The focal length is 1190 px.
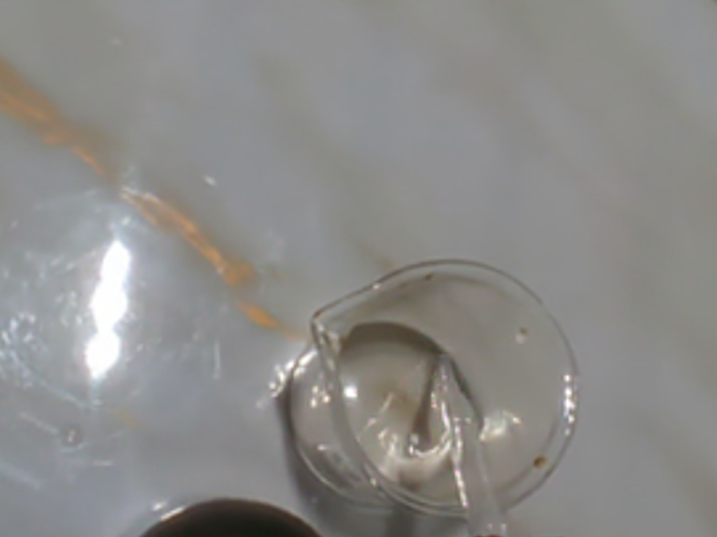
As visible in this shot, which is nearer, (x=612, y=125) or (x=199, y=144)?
(x=199, y=144)

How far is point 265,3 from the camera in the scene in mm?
350

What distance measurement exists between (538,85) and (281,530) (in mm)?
184

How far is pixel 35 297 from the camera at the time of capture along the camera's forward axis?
321mm

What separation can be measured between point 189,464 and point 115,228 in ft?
0.223

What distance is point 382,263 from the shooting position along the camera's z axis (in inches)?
13.56

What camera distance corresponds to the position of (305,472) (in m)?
0.329

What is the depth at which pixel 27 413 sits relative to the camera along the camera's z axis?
0.315m

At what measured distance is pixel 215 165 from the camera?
0.338m

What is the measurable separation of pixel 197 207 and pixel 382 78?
6.8cm

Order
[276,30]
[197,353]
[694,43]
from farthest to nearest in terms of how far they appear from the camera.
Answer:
[694,43] → [276,30] → [197,353]

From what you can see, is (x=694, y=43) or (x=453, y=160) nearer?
(x=453, y=160)

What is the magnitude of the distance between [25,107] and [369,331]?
0.114m

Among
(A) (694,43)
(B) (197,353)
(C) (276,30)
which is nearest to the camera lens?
(B) (197,353)

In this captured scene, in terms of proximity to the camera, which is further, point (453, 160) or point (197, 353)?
point (453, 160)

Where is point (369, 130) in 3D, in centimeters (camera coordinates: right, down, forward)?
(0.3, -4.0, 35.0)

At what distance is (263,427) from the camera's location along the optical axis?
32.8 cm

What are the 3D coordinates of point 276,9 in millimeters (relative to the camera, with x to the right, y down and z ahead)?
(-24, -75, 350)

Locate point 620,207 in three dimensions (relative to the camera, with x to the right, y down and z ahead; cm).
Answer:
(7.8, -1.8, 36.3)

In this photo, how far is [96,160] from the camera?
0.331 meters

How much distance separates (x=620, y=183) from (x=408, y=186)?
2.58 inches

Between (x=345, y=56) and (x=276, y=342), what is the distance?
0.087 metres

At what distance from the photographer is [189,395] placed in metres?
0.325
